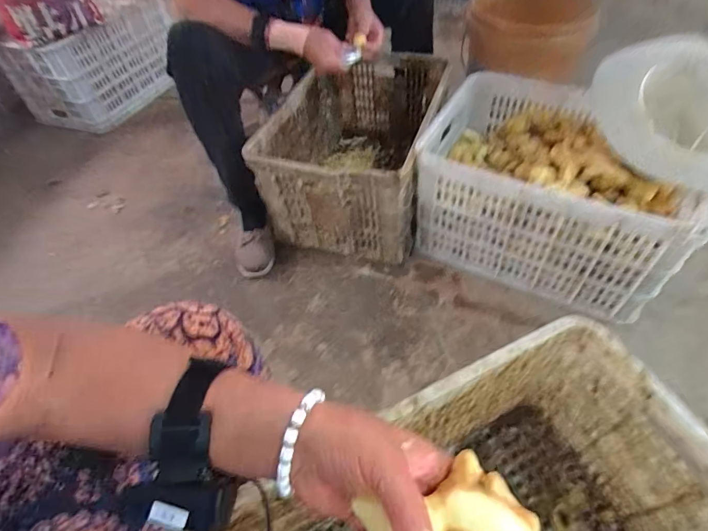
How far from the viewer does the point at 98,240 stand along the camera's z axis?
1106 millimetres

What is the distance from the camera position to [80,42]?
1293 millimetres

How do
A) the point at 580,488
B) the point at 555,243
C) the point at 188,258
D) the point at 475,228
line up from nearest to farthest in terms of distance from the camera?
the point at 580,488
the point at 555,243
the point at 475,228
the point at 188,258

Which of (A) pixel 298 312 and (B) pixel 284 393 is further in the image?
(A) pixel 298 312

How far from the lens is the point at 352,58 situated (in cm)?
85.3

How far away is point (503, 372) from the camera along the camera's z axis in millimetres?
514

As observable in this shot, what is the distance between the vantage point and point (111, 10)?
1.366 meters

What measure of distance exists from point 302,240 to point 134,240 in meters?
0.449

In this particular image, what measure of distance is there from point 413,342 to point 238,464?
1.922 ft

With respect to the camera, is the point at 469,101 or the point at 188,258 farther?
the point at 188,258

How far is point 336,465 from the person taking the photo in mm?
241

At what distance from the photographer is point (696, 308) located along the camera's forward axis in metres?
0.798

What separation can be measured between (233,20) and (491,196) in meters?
0.602

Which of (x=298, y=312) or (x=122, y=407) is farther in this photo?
(x=298, y=312)

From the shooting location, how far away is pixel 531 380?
0.613 metres

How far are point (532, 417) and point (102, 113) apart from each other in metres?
1.511

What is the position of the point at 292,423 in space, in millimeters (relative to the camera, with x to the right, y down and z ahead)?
(-38, 99, 254)

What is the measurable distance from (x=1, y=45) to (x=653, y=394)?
1838mm

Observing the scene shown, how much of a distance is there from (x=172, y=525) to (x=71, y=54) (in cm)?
149.2

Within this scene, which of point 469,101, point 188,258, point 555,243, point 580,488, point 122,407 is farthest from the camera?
point 188,258

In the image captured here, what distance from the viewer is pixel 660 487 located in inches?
19.25

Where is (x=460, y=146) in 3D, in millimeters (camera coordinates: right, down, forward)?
(260, -289, 960)

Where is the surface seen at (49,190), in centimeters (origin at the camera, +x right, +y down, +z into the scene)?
(-89.0, -21.9, 124.4)
